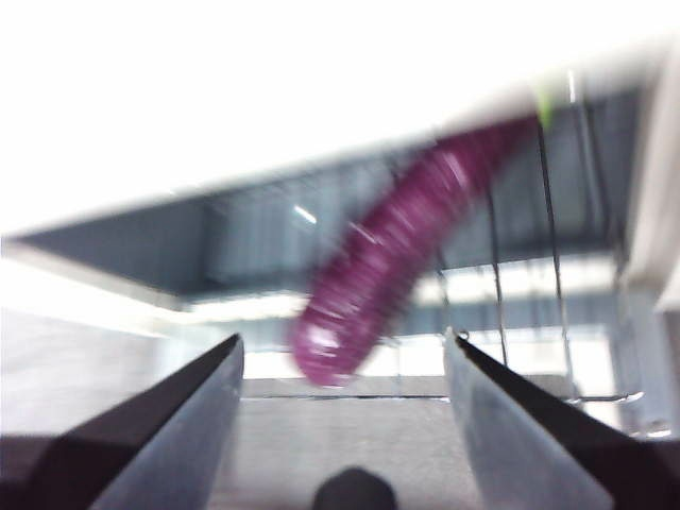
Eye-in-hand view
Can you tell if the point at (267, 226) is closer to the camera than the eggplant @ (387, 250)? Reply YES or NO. NO.
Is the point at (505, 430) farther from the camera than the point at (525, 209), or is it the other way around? The point at (525, 209).
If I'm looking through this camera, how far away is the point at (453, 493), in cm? Approx. 25.6 centimeters.
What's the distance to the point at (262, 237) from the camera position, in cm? Approx. 32.1 centimeters.
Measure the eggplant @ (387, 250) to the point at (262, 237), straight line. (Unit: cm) Approx. 15.7 centimeters.
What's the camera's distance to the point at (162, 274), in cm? Approx. 29.5 centimeters.
